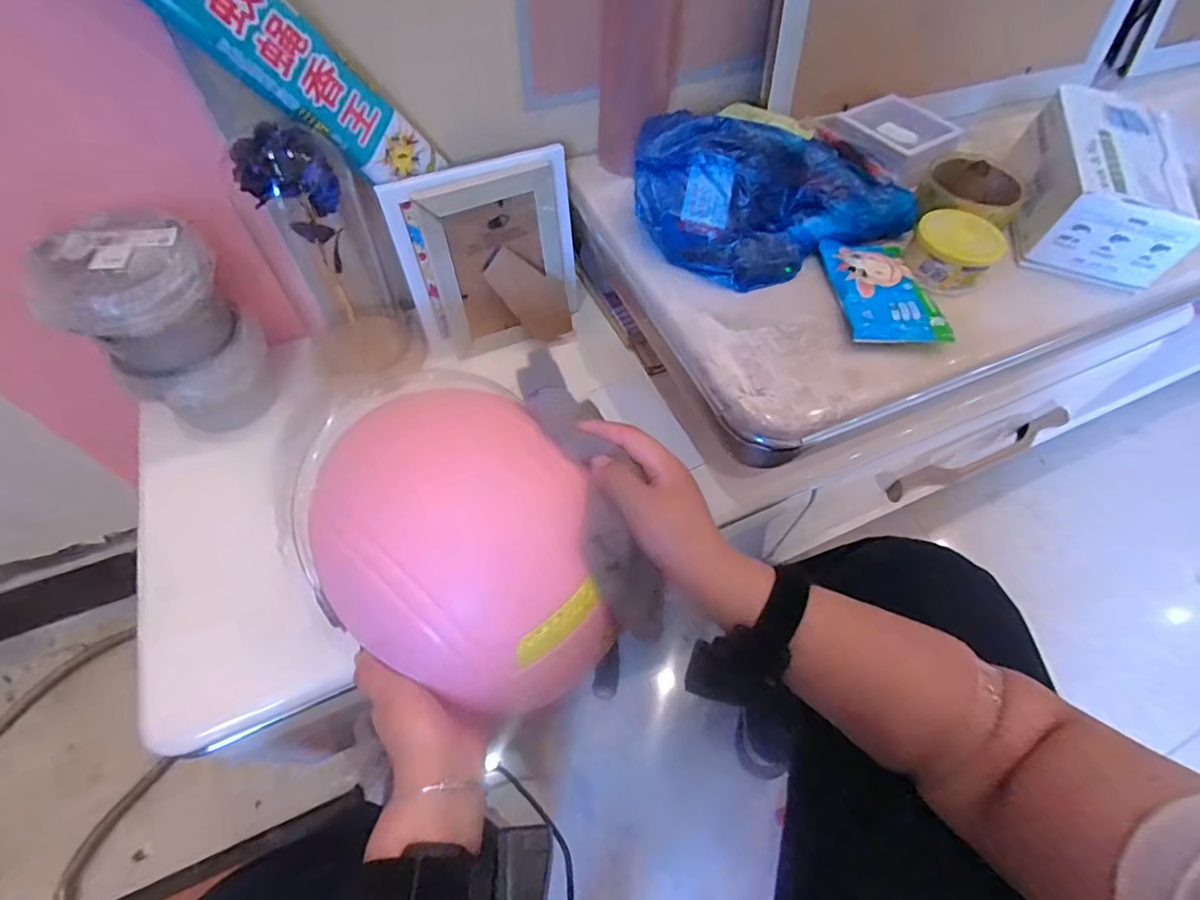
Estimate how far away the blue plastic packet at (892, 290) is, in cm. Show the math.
Edge pixels: (820, 244), (954, 339)
True size ≈ 13.3 cm
Apparent size = √((954 - 820)² + (339 - 244)²) = 164 px
Focal length ≈ 520 px
Depth = focal length · true size / apparent size = 520 · 13.3 / 164 = 42.2 cm
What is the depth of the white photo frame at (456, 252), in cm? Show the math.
Edge pixels: (403, 275), (571, 234)
True size ≈ 16.8 cm
Apparent size = √((571 - 403)² + (275 - 234)²) = 173 px
Depth = focal length · true size / apparent size = 520 · 16.8 / 173 = 50.5 cm
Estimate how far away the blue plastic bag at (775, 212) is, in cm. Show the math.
Edge pixels: (636, 144), (915, 223)
True size ≈ 23.3 cm
Apparent size = √((915 - 636)² + (223 - 144)²) = 290 px
Depth = focal length · true size / apparent size = 520 · 23.3 / 290 = 41.8 cm
